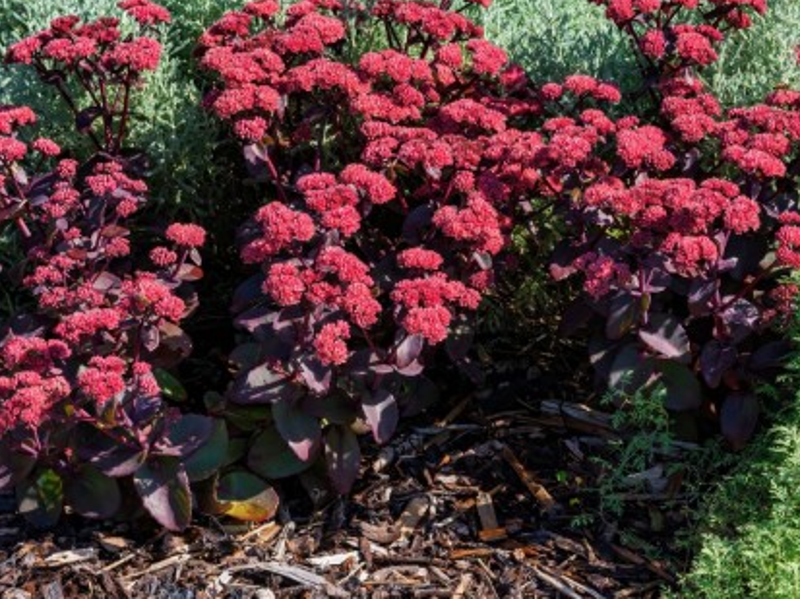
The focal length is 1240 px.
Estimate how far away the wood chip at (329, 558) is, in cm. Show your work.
Edge pixels: (308, 563), (357, 553)
Physical size ~ 12.9 cm
Apparent size = sqrt((357 - 308)**2 + (563 - 553)**2) = 50 px
Depth = focal length * physical size / apparent size = 1240 * 12.9 / 50 = 319.9 cm
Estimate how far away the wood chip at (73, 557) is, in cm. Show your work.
Edge pixels: (43, 561), (97, 553)
Physical size ~ 14.2 cm
Apparent size = sqrt((97 - 43)**2 + (561 - 553)**2) = 55 px
Depth = focal length * physical size / apparent size = 1240 * 14.2 / 55 = 320.1 cm
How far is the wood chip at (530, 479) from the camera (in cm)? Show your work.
Edge pixels: (503, 446), (555, 512)
Physical size ~ 23.0 cm
Apparent size = sqrt((555 - 503)**2 + (512 - 446)**2) = 84 px
Depth = focal length * physical size / apparent size = 1240 * 23.0 / 84 = 339.5 cm
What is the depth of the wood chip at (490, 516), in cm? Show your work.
Edge pixels: (480, 491), (494, 541)
Physical size ~ 13.8 cm
Apparent size = sqrt((494 - 480)**2 + (541 - 491)**2) = 52 px
Depth = focal length * physical size / apparent size = 1240 * 13.8 / 52 = 329.1 cm
